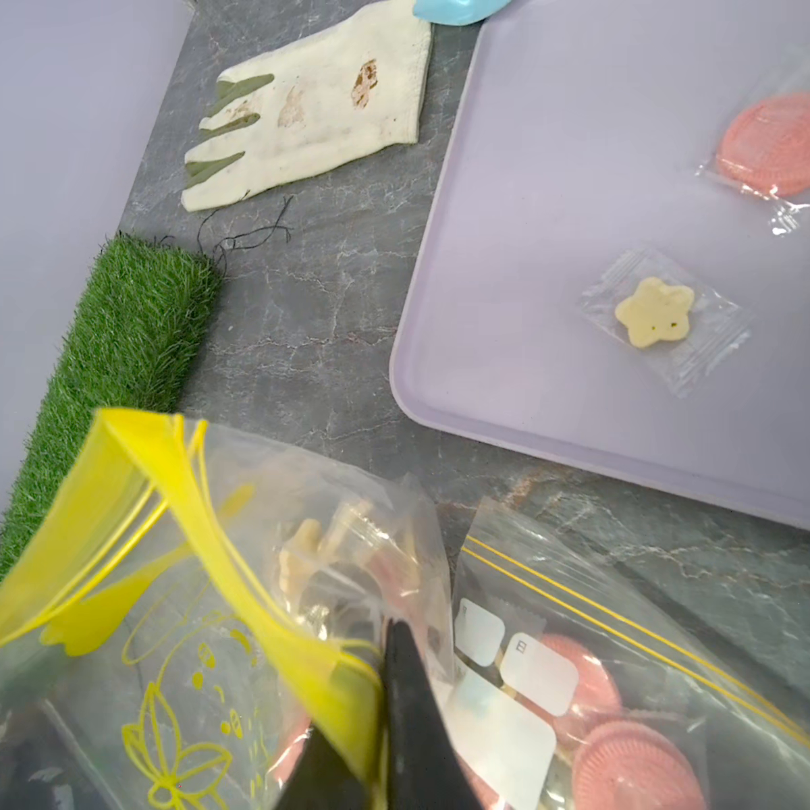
What is the lateral distance, with direction, from the gripper tips to the flat lilac plastic tray located at column 530, row 176? In inches, please. Number only. Positive means right. 3.5
How far to go forward till I'm level with the flat lilac plastic tray located at column 530, row 176? In inches, please. Number only. 8.8
